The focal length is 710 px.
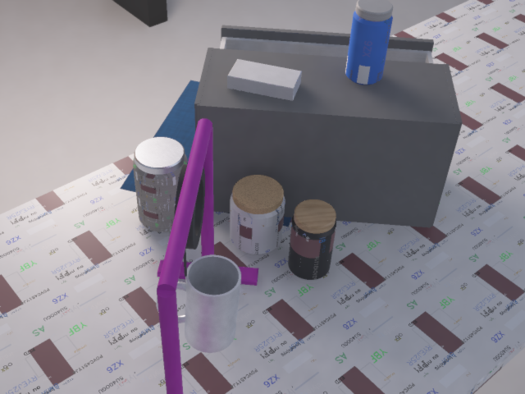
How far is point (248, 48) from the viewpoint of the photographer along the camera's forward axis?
51.51 inches

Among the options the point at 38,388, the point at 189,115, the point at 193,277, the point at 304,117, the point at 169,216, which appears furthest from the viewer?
the point at 189,115

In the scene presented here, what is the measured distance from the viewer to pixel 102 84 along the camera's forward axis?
2.990 meters

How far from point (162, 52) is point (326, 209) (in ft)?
7.492

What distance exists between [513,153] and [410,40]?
0.324 m

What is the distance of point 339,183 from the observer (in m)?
1.182

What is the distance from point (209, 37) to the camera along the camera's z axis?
3305mm

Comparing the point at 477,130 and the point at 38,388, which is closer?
the point at 38,388

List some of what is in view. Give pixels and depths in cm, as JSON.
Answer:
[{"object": "jar", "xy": [157, 180], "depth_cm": 111.8}]

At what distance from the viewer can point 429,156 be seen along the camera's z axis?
1130mm

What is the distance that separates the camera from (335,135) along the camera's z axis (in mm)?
1116

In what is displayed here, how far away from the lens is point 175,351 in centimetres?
78.6

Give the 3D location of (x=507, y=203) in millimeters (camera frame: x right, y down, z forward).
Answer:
(448, 11, 1293)

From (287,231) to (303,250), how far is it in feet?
0.435

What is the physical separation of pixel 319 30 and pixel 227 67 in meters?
2.312

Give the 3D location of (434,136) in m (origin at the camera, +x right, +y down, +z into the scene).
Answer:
(0.268, -0.094, 1.103)

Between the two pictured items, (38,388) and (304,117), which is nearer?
(38,388)

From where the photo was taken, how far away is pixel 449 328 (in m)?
1.078
